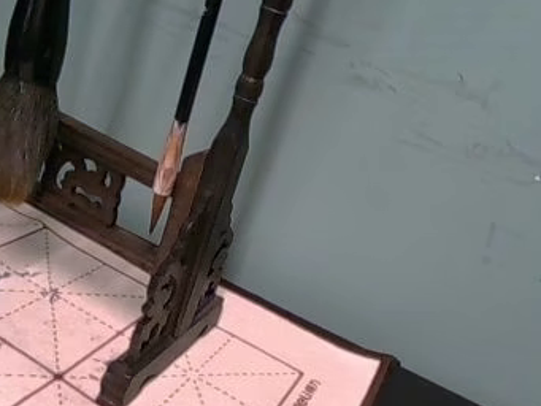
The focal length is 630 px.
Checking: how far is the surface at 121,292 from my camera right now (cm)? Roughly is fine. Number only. 39
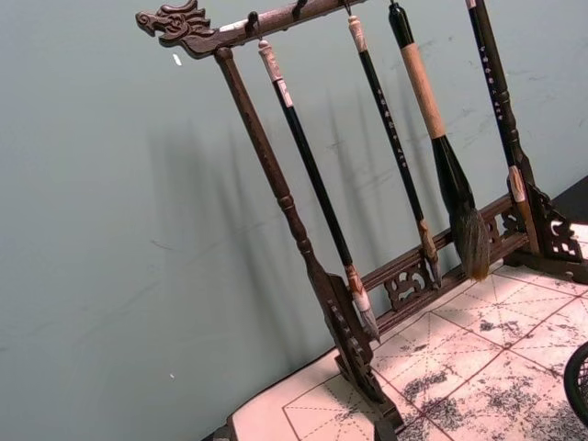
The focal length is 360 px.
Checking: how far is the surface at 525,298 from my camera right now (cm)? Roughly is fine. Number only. 33
